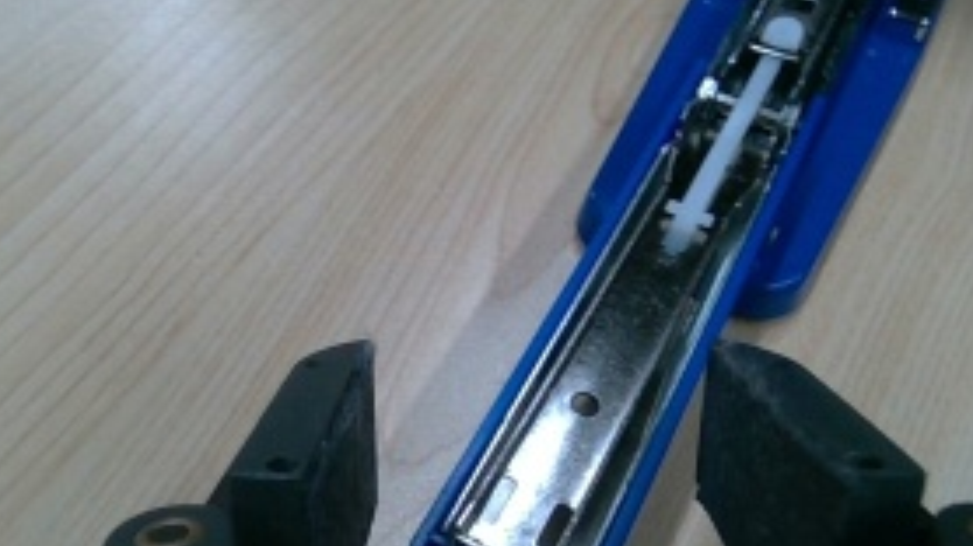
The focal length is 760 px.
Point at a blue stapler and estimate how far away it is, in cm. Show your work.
Position in the image: (757, 120)
Opposite edges: (583, 210), (782, 312)
Apparent size = √((782 - 583)² + (312 - 210)²) = 224 px
Real size ≈ 4.5 cm
Depth = focal length × real size / apparent size = 760 × 4.5 / 224 = 15.3 cm
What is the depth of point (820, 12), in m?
0.16
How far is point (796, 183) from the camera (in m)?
0.16
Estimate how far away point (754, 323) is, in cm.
15.7
